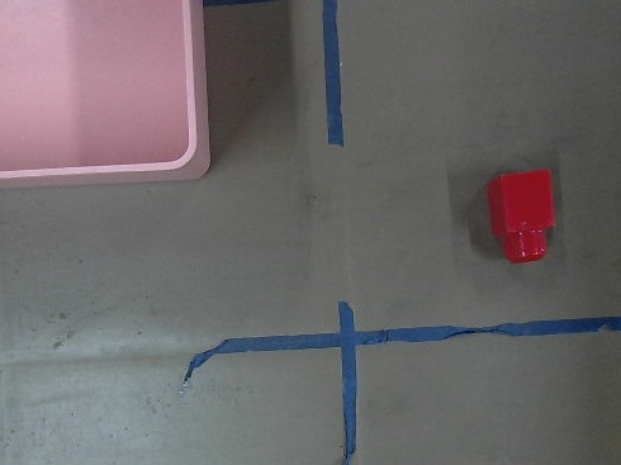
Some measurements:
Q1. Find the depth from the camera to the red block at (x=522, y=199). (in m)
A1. The camera is 0.372 m from the red block at (x=522, y=199).

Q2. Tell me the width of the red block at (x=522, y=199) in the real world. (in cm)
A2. About 3.9 cm, judging by the image.

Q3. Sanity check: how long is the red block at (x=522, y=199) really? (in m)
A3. About 0.057 m, I think.

